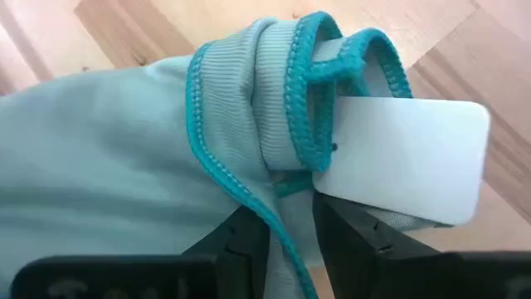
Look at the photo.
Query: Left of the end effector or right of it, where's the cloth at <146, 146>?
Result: Should be left.
